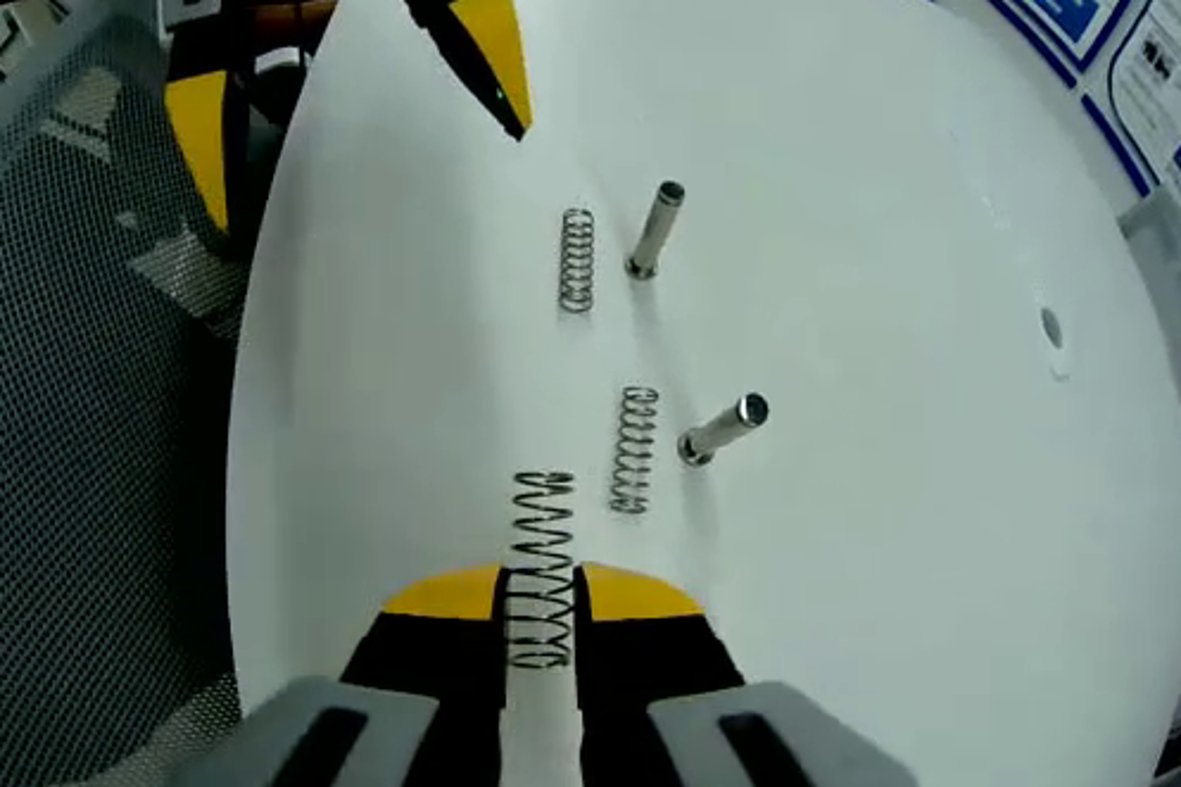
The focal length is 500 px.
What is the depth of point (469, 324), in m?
0.226
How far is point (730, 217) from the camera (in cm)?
26.6
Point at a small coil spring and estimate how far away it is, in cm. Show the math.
Pixel: (638, 407)
Edge pixels: (628, 513), (641, 387)
Size in pixels = √((641 - 628)² + (513 - 387)²) = 127 px
Real size ≈ 5.5 cm
Distance from the camera = focal length × real size / size in pixels = 500 × 5.5 / 127 = 21.7 cm
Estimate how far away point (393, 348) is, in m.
0.218
